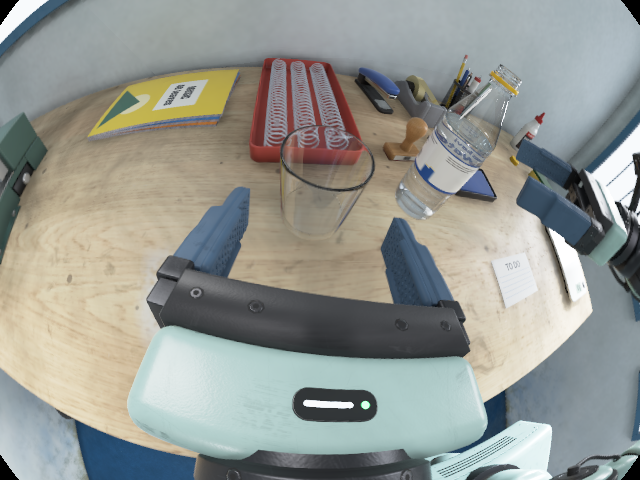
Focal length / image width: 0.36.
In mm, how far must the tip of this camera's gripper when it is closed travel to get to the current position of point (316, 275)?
90

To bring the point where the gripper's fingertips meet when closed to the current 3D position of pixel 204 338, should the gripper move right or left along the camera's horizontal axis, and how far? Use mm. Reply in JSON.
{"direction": "left", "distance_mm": 28}

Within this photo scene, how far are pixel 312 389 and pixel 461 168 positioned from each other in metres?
0.233

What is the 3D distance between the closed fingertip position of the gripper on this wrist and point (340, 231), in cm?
10.7

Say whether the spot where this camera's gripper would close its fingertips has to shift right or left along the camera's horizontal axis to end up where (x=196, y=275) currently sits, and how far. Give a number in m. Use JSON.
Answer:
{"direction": "left", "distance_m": 0.037}

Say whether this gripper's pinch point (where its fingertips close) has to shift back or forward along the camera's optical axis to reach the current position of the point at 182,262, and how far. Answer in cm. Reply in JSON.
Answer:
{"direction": "back", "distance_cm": 7.7}

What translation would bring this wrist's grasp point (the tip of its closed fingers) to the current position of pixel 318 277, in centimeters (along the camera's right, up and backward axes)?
(-0.1, -5.1, -7.5)

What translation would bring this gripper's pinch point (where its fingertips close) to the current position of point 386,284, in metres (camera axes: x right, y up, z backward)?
(0.071, -0.061, -0.085)

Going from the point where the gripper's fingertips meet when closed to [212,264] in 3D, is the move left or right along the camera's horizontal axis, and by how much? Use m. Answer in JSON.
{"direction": "left", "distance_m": 0.042}

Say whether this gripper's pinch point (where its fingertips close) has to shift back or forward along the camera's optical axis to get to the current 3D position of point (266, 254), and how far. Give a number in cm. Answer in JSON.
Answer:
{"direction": "forward", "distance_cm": 7.6}

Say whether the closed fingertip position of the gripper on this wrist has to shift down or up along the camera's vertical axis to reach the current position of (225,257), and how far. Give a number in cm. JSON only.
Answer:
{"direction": "down", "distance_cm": 2.2}

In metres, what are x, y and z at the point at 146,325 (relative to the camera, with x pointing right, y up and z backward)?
(-0.168, -0.083, -0.170)

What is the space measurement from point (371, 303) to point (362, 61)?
584mm

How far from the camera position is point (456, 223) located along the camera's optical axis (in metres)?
0.302

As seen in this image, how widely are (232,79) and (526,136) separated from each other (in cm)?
82.3

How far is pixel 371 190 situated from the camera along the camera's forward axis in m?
0.295

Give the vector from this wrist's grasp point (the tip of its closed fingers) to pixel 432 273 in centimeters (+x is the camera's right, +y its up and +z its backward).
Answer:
(5.6, -3.0, 4.8)

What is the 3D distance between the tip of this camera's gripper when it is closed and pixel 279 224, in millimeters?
104

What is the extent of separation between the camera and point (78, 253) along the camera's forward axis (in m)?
0.176

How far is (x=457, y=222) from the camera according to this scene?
0.304 m
